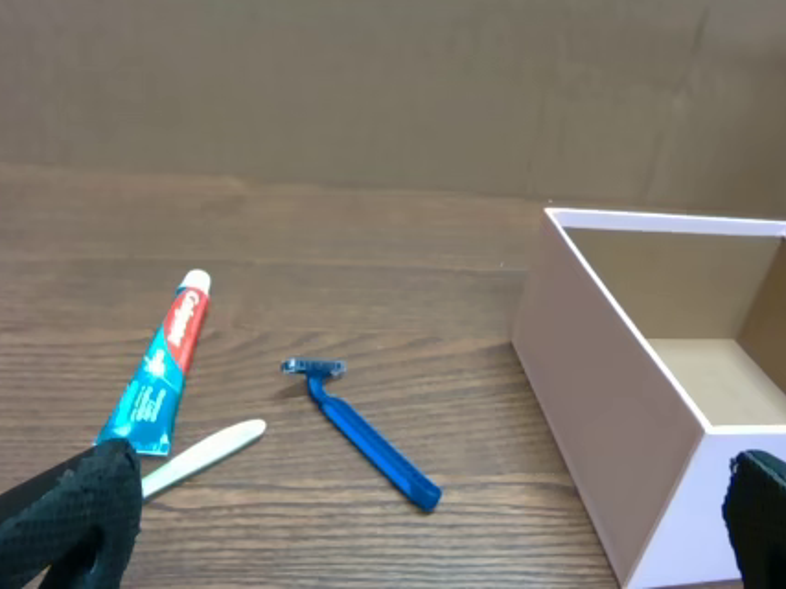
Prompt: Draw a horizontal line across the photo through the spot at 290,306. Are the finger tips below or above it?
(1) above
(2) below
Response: 2

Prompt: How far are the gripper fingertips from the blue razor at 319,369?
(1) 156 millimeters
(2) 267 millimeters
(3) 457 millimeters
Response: 2

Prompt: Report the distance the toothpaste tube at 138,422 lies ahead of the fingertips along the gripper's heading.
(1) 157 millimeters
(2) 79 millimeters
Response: 1

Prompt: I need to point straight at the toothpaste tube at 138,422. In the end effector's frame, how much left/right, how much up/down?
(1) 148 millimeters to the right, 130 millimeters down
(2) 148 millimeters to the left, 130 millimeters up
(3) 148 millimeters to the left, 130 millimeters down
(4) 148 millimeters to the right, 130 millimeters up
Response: 3

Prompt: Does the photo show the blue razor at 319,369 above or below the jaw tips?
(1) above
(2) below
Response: 1

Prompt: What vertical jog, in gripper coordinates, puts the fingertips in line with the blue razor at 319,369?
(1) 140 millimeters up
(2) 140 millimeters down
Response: 2

